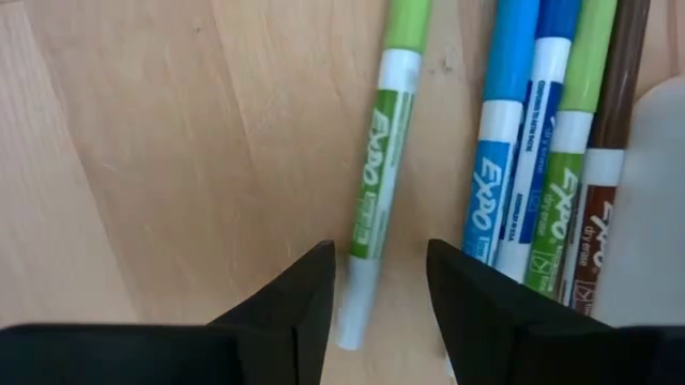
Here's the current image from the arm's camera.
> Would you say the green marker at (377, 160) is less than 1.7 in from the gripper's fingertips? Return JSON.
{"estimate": true}
